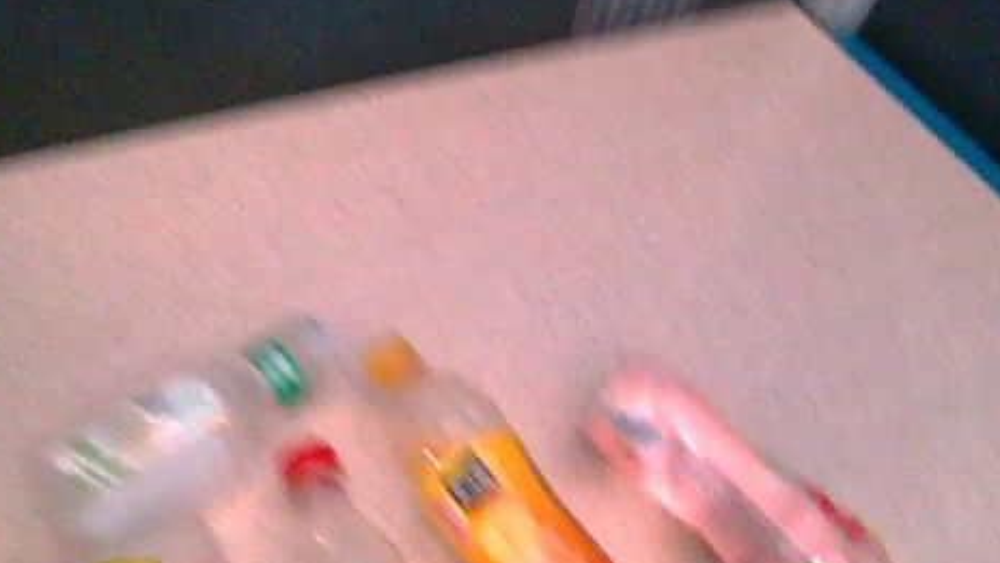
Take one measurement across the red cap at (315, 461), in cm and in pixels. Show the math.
Real size ≈ 2.9 cm
Edge pixels: (281, 470), (338, 456)
Apparent size = √((338 - 281)² + (470 - 456)²) = 59 px
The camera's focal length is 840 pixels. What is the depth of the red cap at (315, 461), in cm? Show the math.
Depth = focal length · real size / apparent size = 840 · 2.9 / 59 = 41.3 cm
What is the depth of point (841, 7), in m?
0.797
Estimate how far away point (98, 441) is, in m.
0.386
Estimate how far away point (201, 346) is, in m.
0.492
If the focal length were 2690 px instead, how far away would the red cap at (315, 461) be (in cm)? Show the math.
Depth = focal length · real size / apparent size = 2690 · 2.9 / 59 = 132.2 cm
